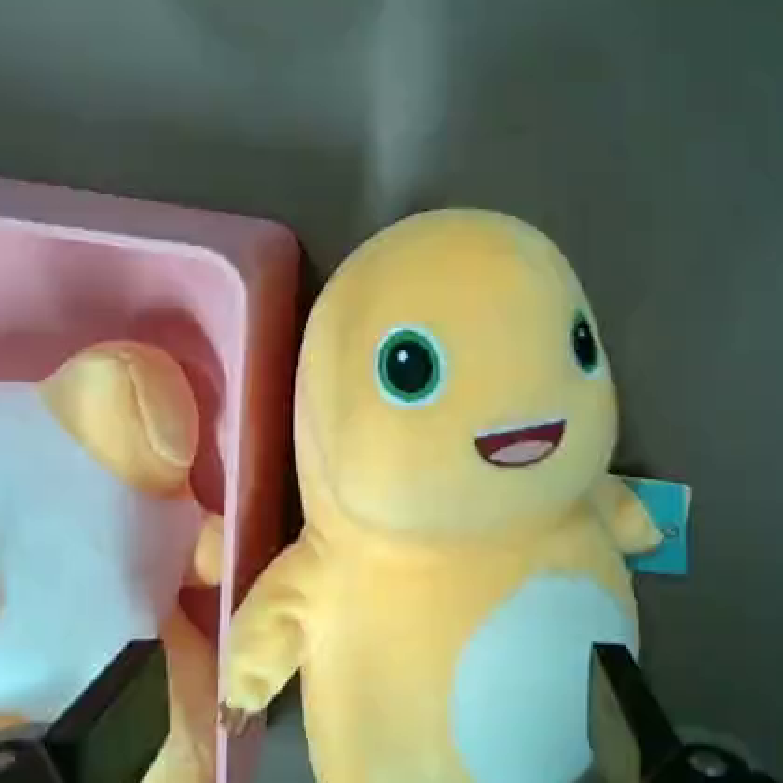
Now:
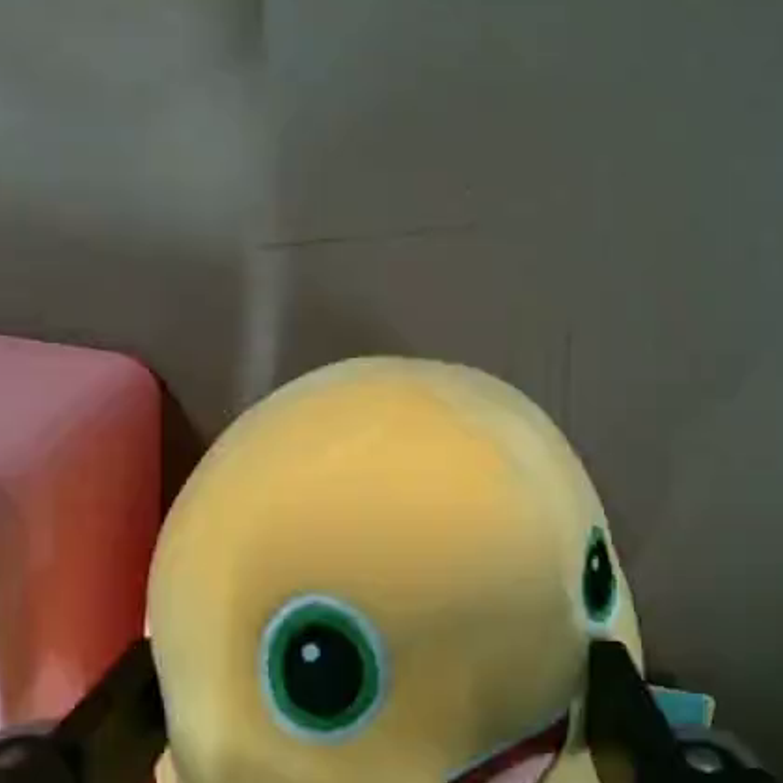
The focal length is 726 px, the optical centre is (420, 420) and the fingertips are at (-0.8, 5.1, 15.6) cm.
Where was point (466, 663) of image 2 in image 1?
[493, 368]
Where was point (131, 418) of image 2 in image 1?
[285, 258]
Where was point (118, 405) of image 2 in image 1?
[279, 247]
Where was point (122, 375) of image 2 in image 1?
[280, 231]
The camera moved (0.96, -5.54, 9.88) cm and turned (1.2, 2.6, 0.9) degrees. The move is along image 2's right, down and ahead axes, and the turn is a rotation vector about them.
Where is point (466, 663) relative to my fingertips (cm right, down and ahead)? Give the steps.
Match in image 1: (493, 368)
Lens distortion: small
Without the rotation = (493, 368) rotated by (-1.2, -2.6, -0.9) degrees = (459, 383)
Disparity in y = 383 - 663 = -280 px
Pixels from centre = 383 - 420 = -37 px
Depth = (focal length * move down - pixels from centre * move ahead) / disparity = (726 * (-5.54) - (-37) * 9.88) / (-280) = (-4022.04 - (-365.56)) / (-280) = -3656.48 / (-280) = 13.1 cm
Right of the camera = (x - centre x) * depth / focal length = (466 - 420) * 13.1 / 726 = 0.8 cm
Down from the camera = (y - centre y) * depth / focal length = (663 - 420) * 13.1 / 726 = 4.4 cm
From the fingertips = (right, down, depth) - fingertips = (0.8, 4.4, 13.1) - (-0.8, 5.1, 15.6) = (1.6, -0.7, -2.5) cm
Would closing now pinch that exact spot? maybe
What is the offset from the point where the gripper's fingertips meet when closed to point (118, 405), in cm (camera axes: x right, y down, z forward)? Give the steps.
Match in image 1: (279, 247)
Lens distortion: small
Without the rotation = (279, 247) rotated by (-1.2, -2.6, -0.9) degrees = (243, 264)
Disparity in y = 264 - 405 = -141 px
Pixels from centre = 264 - 420 = -156 px
Depth = (focal length * move down - pixels from centre * move ahead) / disparity = (726 * (-5.54) - (-156) * 9.88) / (-141) = (-4022.04 - (-1541.28)) / (-141) = -2480.76 / (-141) = 17.6 cm
Right of the camera = (x - centre x) * depth / focal length = (118 - 420) * 17.6 / 726 = -7.3 cm
Down from the camera = (y - centre y) * depth / focal length = (405 - 420) * 17.6 / 726 = -0.4 cm
From the fingertips = (right, down, depth) - fingertips = (-7.3, -0.4, 17.6) - (-0.8, 5.1, 15.6) = (-6.5, -5.5, 2.0) cm
Would closing now pinch that exact spot? no
